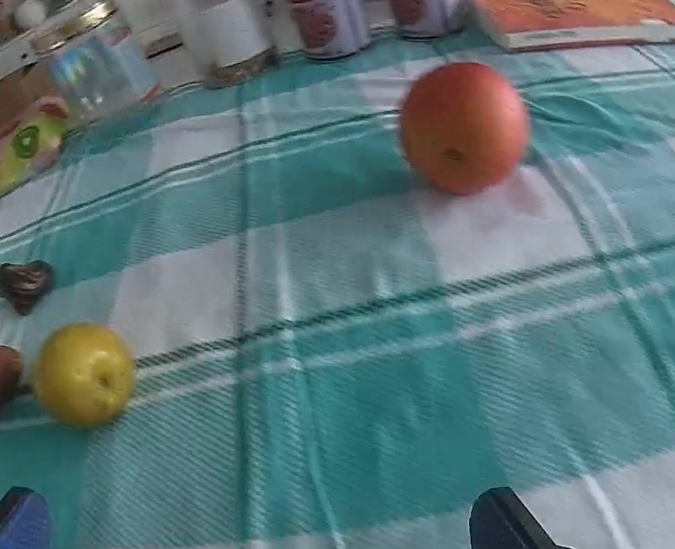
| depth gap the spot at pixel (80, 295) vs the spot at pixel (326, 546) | 13 centimeters |
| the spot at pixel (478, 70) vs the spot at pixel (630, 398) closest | the spot at pixel (630, 398) |
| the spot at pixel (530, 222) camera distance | 24 centimeters |
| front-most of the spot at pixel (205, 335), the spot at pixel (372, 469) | the spot at pixel (372, 469) |
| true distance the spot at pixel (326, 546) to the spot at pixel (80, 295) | 22 centimeters |
